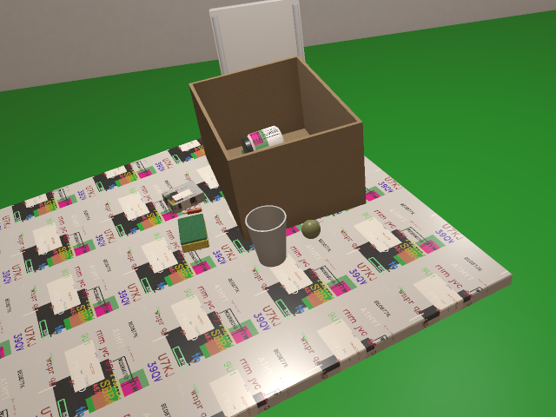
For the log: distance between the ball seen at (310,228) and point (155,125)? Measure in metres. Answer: around 2.63 metres
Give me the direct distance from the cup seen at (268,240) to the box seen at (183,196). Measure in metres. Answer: around 0.34 metres
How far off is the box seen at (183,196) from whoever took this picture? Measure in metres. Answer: around 1.47 metres
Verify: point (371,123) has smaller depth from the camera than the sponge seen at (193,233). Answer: no
